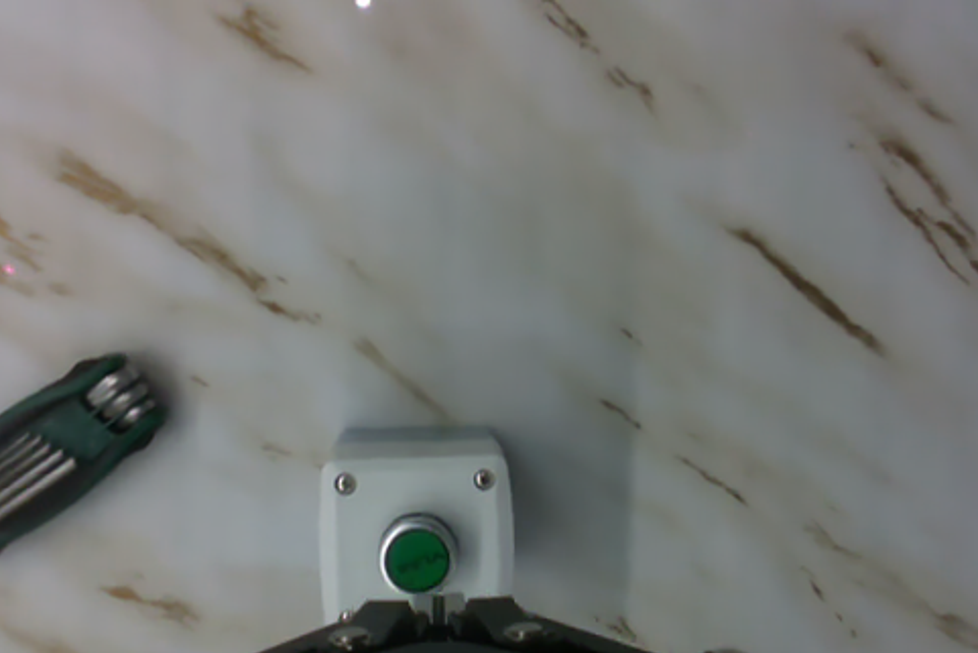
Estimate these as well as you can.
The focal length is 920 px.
The camera is separated from the green button at (415, 558) by 33 centimeters.
Edge to edge, the green button at (415, 558) spans 2 centimeters.
